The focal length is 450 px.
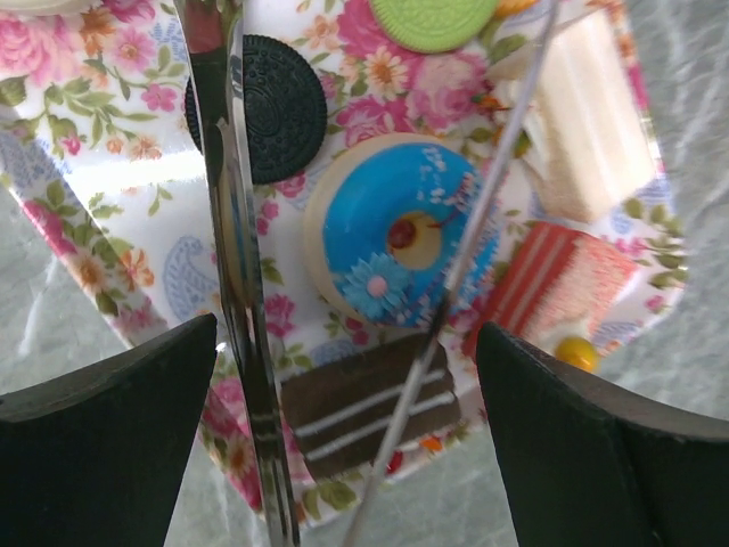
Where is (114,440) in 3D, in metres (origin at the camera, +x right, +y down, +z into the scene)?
(-0.050, 0.033, 0.090)

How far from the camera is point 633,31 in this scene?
0.597 feet

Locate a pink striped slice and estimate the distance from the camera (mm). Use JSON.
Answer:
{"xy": [558, 284], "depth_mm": 160}

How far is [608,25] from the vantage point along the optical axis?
0.482 ft

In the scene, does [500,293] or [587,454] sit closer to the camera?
[587,454]

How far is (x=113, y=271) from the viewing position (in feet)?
0.505

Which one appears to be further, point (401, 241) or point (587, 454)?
point (401, 241)

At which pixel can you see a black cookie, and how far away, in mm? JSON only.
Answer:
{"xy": [279, 108], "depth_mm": 144}

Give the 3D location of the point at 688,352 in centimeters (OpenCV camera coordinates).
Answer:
(17.0, 4.0, 23.0)

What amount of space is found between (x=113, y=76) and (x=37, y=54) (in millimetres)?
22

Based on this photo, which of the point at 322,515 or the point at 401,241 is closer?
the point at 401,241

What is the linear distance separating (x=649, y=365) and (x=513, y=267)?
0.346 feet

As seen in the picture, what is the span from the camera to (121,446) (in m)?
0.092

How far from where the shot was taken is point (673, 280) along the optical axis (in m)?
0.198

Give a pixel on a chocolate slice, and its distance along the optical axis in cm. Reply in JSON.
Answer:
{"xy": [365, 399], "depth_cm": 16.2}

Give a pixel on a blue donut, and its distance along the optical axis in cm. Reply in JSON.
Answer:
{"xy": [398, 234], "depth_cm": 14.9}

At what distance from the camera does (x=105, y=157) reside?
149 mm

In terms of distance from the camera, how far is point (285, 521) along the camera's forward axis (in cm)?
17.5

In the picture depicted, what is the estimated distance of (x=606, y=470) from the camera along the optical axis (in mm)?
69

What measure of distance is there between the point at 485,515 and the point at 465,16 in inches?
8.86

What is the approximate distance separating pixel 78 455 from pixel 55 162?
11.0 centimetres
